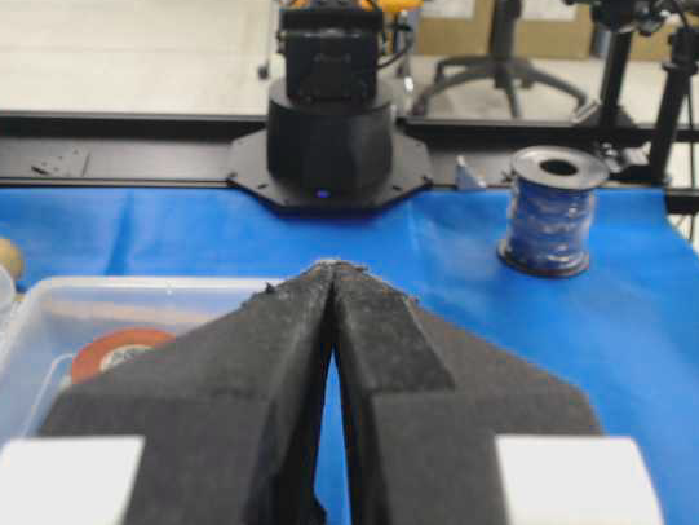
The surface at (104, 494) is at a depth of 3 in.
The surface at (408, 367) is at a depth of 4 in.
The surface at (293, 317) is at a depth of 5 in.
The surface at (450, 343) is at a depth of 4 in.
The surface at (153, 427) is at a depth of 3 in.
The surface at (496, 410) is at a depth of 4 in.
